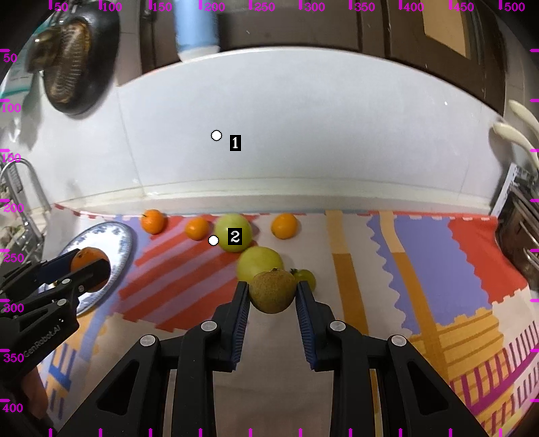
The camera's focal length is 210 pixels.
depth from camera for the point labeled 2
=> Approx. 11.4 inches
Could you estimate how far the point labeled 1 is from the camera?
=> Approx. 10.1 inches
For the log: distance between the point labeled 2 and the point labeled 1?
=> Approx. 5.8 inches
